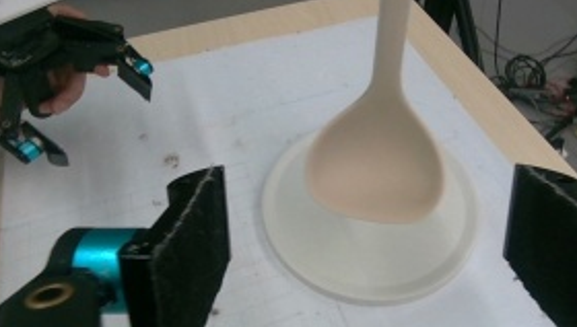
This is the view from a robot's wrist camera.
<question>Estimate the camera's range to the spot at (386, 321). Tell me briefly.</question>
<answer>About 35.9 centimetres from the camera.</answer>
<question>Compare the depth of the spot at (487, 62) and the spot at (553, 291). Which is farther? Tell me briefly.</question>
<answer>That would be the spot at (487, 62).</answer>
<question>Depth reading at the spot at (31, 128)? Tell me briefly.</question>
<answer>36.3 centimetres.</answer>
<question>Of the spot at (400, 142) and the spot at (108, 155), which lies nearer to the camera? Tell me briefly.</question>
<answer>the spot at (400, 142)</answer>
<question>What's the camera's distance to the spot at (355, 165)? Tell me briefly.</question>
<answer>Around 28.6 centimetres.</answer>
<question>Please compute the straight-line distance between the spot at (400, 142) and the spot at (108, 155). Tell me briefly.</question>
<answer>Looks like 34.3 centimetres.</answer>
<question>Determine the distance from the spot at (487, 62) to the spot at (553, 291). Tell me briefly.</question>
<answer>Close to 167.6 centimetres.</answer>
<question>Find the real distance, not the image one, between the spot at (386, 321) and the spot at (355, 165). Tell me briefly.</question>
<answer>It comes to 15.4 centimetres.</answer>
